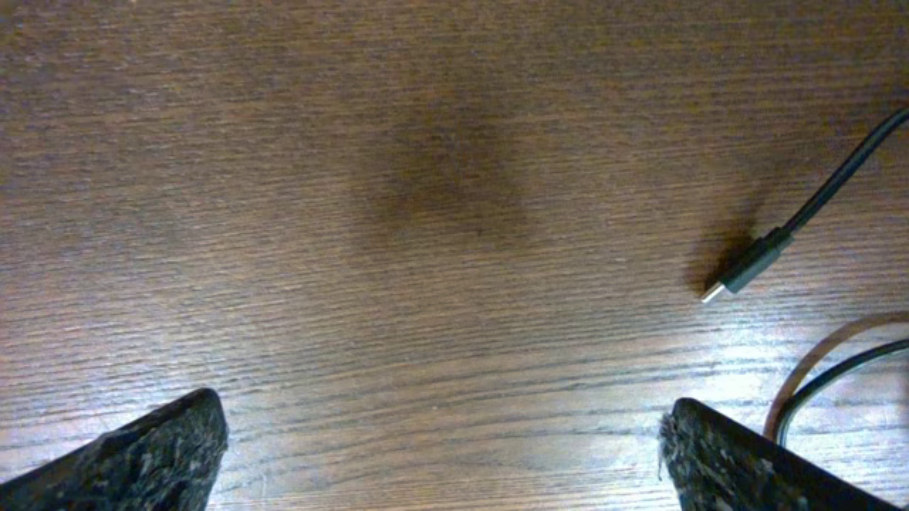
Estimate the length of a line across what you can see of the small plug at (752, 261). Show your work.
True size ~ 2.6 cm
Edge pixels: (715, 297), (785, 232)
Size in the image = sqrt((785 - 715)**2 + (297 - 232)**2) = 96 px
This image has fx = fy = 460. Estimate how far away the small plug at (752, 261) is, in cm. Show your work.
Depth = focal length * true size / size in the image = 460 * 2.6 / 96 = 12.5 cm
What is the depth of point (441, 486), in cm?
14.7
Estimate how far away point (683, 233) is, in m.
0.131
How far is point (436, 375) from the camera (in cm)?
13.8
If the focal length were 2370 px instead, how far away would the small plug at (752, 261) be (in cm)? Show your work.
Depth = focal length * true size / size in the image = 2370 * 2.6 / 96 = 64.2 cm
